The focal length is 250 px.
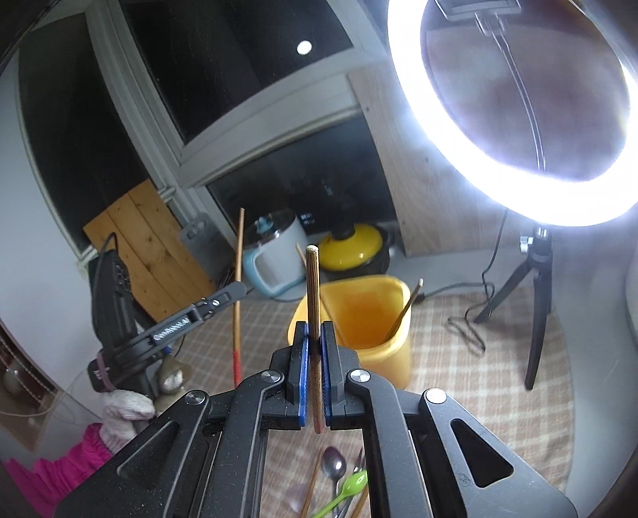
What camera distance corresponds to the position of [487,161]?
0.566ft

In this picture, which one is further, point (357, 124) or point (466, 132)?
point (357, 124)

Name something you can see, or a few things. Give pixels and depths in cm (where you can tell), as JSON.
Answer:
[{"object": "green spoon", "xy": [351, 486]}, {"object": "yellow plastic holder", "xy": [367, 319], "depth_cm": 35.2}, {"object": "tripod", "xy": [539, 303]}]

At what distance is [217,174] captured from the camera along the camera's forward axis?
67.1 centimetres

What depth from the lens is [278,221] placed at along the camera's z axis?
0.611 m

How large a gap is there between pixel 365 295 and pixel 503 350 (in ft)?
0.765

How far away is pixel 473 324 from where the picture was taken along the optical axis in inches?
12.93

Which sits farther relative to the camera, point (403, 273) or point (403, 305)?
point (403, 273)

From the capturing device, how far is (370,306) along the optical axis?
336mm

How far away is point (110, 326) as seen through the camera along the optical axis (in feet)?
0.454

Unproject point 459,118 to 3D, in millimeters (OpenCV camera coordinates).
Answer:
(136, -137, 171)

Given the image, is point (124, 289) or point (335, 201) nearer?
point (124, 289)

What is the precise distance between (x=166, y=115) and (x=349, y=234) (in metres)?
0.687

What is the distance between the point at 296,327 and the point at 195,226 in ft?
2.542

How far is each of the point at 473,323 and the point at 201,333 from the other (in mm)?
658

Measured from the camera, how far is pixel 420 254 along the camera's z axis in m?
0.515

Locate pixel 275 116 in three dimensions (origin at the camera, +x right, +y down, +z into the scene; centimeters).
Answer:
(-8.9, -33.8, 48.3)

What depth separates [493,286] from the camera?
353 mm
